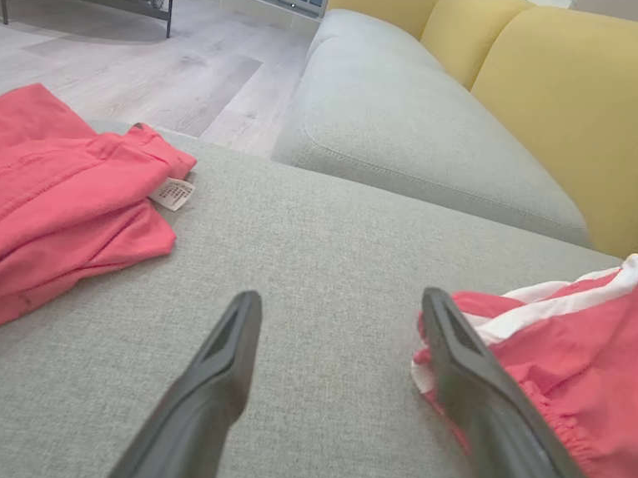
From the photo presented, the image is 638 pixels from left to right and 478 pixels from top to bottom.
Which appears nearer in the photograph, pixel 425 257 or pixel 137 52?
pixel 425 257

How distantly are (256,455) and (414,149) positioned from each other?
1.900ft

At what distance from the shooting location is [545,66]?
1.09 metres

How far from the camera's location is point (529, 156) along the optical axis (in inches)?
34.31

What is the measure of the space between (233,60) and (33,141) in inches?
82.51

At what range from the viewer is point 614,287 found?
0.29m

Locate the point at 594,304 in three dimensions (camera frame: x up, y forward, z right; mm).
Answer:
(-47, 278, 198)

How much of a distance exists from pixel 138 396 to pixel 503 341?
194 mm

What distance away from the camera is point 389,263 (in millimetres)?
318

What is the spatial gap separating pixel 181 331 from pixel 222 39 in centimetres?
260.2

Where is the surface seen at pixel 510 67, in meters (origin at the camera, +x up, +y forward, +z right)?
(0.540, 1.282, 0.605)

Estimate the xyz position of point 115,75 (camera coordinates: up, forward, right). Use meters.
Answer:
(0.596, 1.546, -0.738)

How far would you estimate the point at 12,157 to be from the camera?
0.764ft

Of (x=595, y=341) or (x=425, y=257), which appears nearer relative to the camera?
(x=595, y=341)

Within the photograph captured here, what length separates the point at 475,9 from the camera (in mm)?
1745

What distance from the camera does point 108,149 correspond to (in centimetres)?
28.1

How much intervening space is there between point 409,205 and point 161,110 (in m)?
1.20

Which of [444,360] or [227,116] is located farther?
[227,116]

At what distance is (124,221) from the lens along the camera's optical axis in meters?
0.25

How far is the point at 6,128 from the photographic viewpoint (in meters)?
0.25

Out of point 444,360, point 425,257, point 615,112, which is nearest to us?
point 444,360

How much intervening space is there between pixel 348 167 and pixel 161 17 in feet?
7.04

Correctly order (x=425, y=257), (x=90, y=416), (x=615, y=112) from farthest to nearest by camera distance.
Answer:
(x=615, y=112)
(x=425, y=257)
(x=90, y=416)
